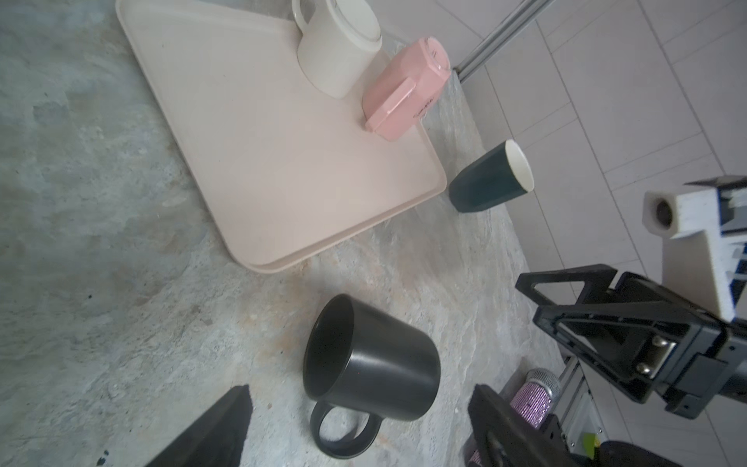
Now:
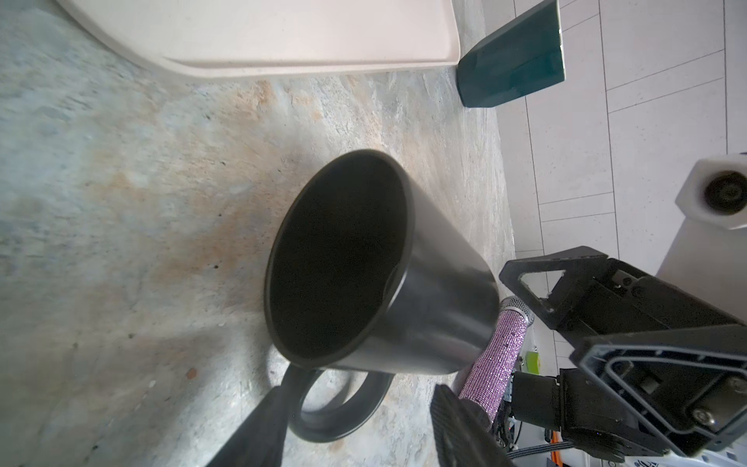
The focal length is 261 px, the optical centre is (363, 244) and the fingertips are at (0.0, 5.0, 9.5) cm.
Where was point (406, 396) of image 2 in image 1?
[408, 447]
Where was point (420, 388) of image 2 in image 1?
[423, 444]
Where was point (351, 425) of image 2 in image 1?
[354, 452]
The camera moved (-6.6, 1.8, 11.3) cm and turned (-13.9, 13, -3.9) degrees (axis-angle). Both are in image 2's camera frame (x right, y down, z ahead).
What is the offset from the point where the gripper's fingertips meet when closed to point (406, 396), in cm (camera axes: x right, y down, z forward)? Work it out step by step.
Same point in image 1: (408, 447)
Lens distortion: small
With the camera's turn undone = (408, 447) rotated by (13.9, -13, 3.9) degrees = (336, 359)
Parallax in x = 336 - 406 = -70 px
Pixels from centre = 336 - 363 = -27 px
Depth = (focal length * move right - pixels from centre * move ahead) / parallax = (261 * (-6.6) - (-27) * 11.3) / (-70) = (-1722.6 - (-305.1)) / (-70) = -1417.5 / (-70) = 20.2 cm
Right of the camera: about 3.4 cm
Down from the camera: about 11.0 cm
Offset = (right, down, depth) - fingertips = (3.4, 11.0, 20.2) - (0.0, 5.0, 9.5) = (3.4, 6.0, 10.7) cm
If I closed now, would that point be between the fingertips? no
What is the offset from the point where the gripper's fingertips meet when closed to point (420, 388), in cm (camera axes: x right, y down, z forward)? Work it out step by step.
Same point in image 1: (423, 444)
Lens distortion: small
With the camera's turn undone = (423, 444) rotated by (13.9, -13, 3.9) degrees = (349, 356)
Parallax in x = 349 - 420 = -71 px
Pixels from centre = 349 - 363 = -14 px
Depth = (focal length * move right - pixels from centre * move ahead) / parallax = (261 * (-6.6) - (-14) * 11.3) / (-71) = (-1722.6 - (-158.2)) / (-71) = -1564.4 / (-71) = 22.0 cm
Right of the camera: about 4.9 cm
Down from the camera: about 11.4 cm
Offset = (right, down, depth) - fingertips = (4.9, 11.4, 22.0) - (0.0, 5.0, 9.5) = (4.9, 6.4, 12.5) cm
If I closed now, would that point be between the fingertips? no
